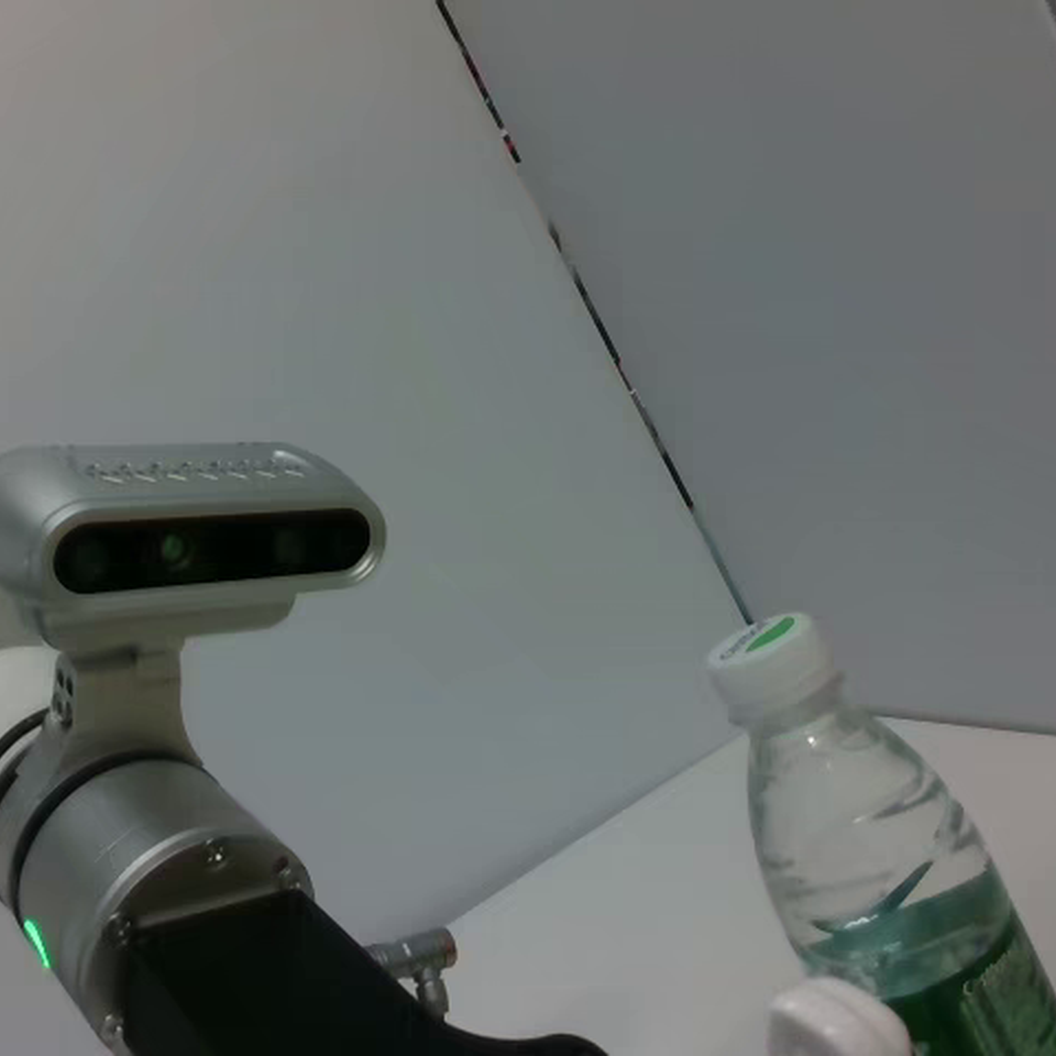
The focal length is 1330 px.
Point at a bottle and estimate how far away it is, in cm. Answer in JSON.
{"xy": [887, 896], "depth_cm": 35.7}
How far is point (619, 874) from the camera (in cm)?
74.9
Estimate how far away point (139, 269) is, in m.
0.765
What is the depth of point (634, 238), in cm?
75.8
